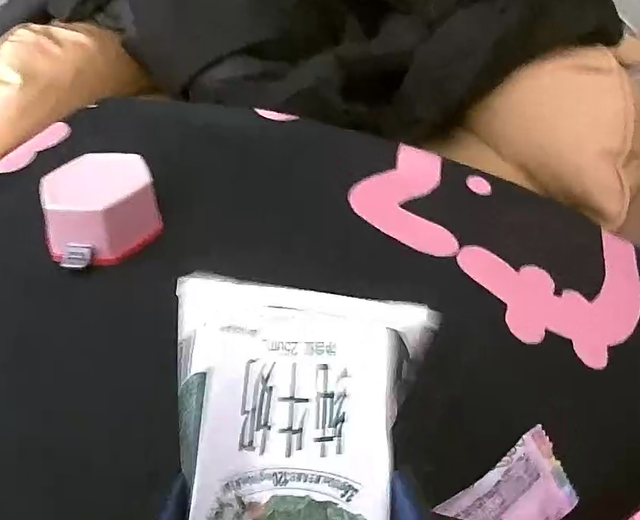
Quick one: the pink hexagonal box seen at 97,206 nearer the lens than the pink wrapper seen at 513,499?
no

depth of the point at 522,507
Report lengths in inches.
about 5.8 in

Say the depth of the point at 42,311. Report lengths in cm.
about 20.7 cm

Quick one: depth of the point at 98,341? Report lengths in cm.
about 19.7 cm

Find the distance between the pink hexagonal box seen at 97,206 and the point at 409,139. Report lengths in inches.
about 12.2 in

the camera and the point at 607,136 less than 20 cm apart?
no

